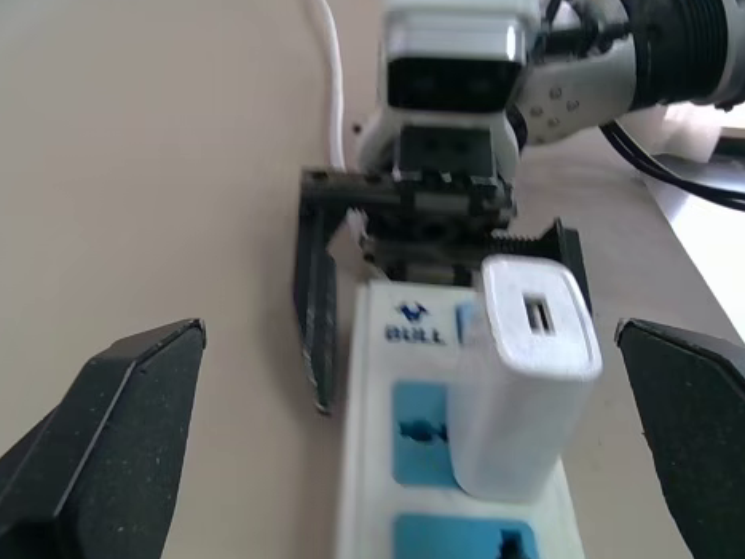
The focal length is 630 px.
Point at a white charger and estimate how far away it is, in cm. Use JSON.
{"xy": [528, 372], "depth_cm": 12.3}
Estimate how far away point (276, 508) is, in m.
0.190
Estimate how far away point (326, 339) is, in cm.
21.3
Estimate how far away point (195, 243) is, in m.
0.280
